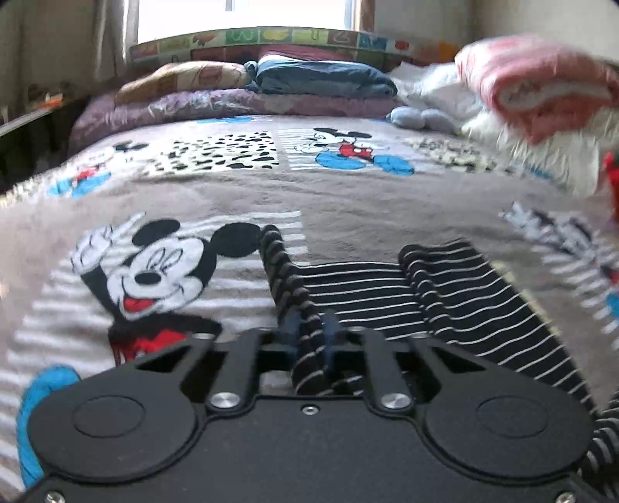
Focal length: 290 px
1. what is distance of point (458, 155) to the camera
622 mm.
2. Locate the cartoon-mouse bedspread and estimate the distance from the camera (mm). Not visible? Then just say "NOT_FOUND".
(333, 194), 388 mm
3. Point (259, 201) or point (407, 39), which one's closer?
Point (259, 201).
